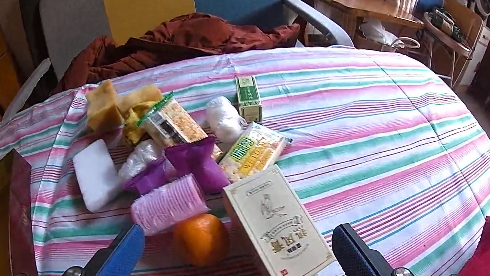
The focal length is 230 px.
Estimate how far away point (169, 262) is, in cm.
20.3
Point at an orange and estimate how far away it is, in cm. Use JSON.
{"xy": [202, 244], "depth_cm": 17.6}
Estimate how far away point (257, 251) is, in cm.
15.8
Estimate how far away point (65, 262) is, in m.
0.193
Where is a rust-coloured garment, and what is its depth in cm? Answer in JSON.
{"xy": [180, 39], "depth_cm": 49.8}
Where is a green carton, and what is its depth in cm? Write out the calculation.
Location: (247, 94)
Edges: (237, 100), (260, 98)
Size in the image = √((260 − 237)² + (100 − 98)²) = 23 px
Physical size ≈ 3.2 cm
Depth = focal length × physical size ÷ size in the image = 230 × 3.2 ÷ 23 = 32.0 cm
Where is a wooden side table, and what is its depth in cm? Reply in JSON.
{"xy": [352, 0], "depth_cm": 73.7}
